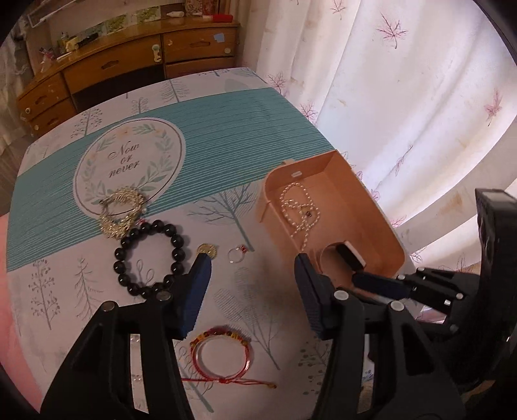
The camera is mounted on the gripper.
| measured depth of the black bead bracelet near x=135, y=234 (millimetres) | 198 |
